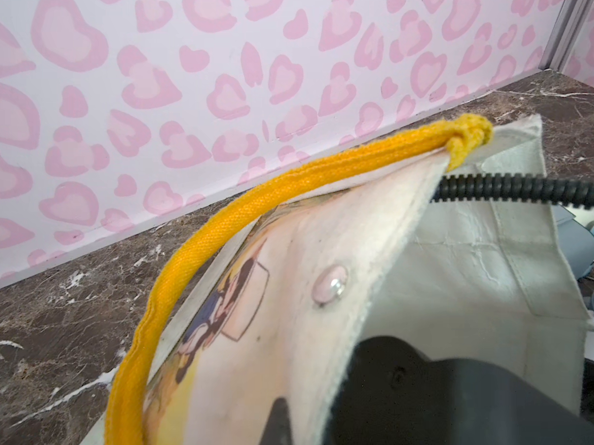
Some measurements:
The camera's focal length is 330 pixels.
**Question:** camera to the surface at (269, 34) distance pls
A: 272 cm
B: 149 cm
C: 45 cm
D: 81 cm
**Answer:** C

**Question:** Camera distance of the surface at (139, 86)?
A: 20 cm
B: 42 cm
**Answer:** B

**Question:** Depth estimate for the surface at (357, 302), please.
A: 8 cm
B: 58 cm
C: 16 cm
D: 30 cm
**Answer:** A

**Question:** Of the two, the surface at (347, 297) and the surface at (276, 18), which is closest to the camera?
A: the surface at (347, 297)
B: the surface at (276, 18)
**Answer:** A

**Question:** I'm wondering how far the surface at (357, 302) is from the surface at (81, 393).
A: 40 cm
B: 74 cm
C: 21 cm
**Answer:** A

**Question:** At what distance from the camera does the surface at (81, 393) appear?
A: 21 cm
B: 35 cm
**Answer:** B

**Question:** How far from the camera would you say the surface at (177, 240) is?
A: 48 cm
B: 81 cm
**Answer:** A

